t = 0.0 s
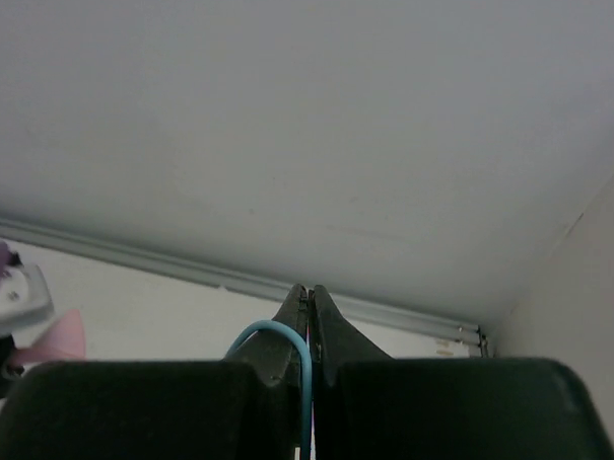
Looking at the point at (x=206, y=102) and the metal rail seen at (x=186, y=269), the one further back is the metal rail seen at (x=186, y=269).
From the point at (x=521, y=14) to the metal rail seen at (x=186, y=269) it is 66.3 cm.
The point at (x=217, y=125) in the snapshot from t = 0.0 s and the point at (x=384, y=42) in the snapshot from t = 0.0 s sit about 26.2 cm from each other.
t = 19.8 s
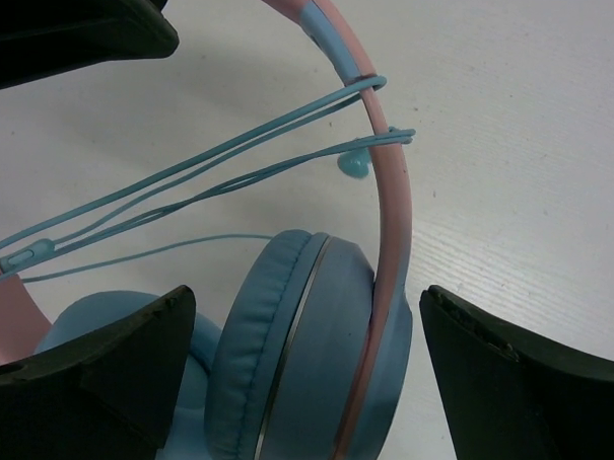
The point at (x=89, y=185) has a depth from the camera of 37.7 cm.
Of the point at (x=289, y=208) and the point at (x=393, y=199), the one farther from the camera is the point at (x=289, y=208).
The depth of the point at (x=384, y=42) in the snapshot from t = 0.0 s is 46.8 cm.
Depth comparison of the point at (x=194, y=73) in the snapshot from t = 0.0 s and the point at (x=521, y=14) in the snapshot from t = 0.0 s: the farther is the point at (x=194, y=73) in the snapshot from t = 0.0 s.
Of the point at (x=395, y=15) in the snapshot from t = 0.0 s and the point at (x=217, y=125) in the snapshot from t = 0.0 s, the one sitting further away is the point at (x=217, y=125) in the snapshot from t = 0.0 s.
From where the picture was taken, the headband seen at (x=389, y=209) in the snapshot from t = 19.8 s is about 11.2 cm away.
